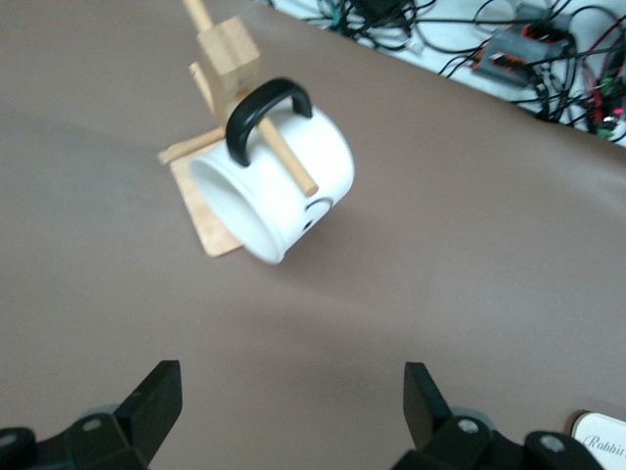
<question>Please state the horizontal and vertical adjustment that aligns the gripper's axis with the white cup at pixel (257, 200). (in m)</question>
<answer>left by 0.03 m, then up by 0.08 m</answer>
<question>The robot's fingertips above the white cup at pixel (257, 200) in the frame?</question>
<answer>no</answer>
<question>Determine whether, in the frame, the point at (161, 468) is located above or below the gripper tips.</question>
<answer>below</answer>
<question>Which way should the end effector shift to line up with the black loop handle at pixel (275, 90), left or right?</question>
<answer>left</answer>
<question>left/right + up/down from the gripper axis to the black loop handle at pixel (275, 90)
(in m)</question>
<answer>left by 0.01 m, then up by 0.14 m</answer>
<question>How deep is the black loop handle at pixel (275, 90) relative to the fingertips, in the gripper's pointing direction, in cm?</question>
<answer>7 cm</answer>
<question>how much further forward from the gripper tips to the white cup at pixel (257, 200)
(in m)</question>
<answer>0.09 m</answer>
